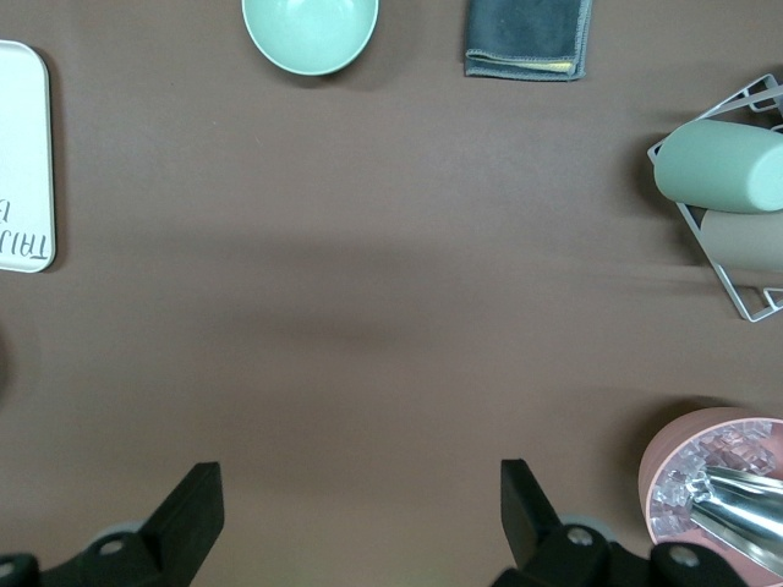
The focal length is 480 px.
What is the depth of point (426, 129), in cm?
52.1
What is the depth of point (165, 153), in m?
0.552
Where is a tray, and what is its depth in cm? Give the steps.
Location: (26, 137)
Edge pixels: (27, 47), (27, 272)
Size in pixels = 272 − 47 = 225 px
Physical size ≈ 26.3 cm
Depth = focal length × physical size / size in pixels = 480 × 26.3 / 225 = 56.1 cm
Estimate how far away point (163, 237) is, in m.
0.573
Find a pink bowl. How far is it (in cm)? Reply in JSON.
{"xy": [686, 428], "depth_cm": 49.9}
